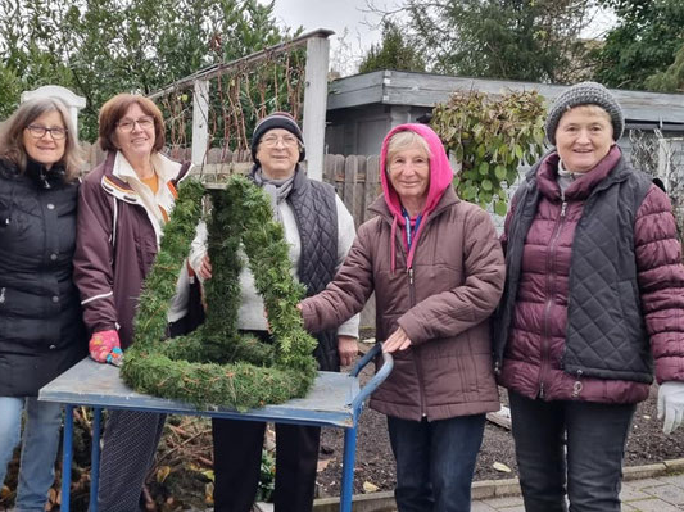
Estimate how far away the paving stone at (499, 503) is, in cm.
412.9
